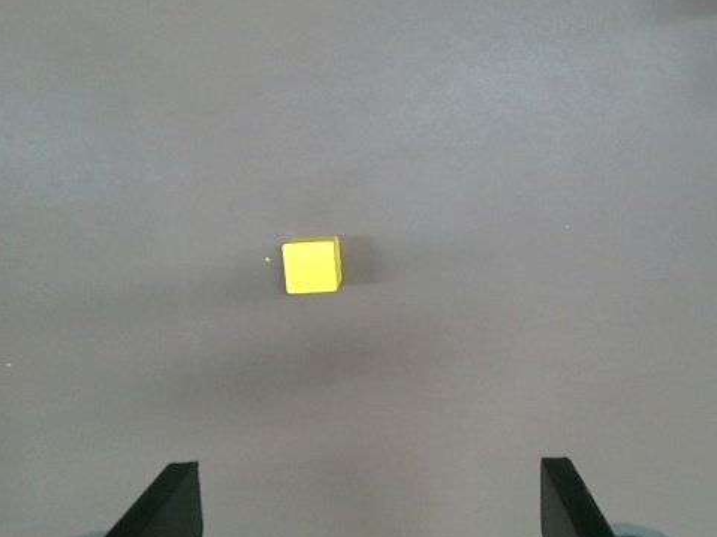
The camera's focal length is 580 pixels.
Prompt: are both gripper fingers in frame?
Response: Yes, parts of both fingers show at the bottom edge.

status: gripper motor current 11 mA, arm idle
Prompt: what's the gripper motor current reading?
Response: The gripper motor current is 11 mA.

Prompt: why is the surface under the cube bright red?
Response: It isn't red, the surface is a plain grey.

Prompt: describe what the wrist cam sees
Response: A small yellow block sits on a plain grey surface, a bit left of centre. Two dark gripper fingers poke in at the bottom left and bottom right. Apart from a few tiny specks and soft shadows, the surface is clear.

Prompt: Let me know the depth of the yellow block seen at (312, 265). Give it in cm. Format: JSON
Response: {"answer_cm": 55.8}

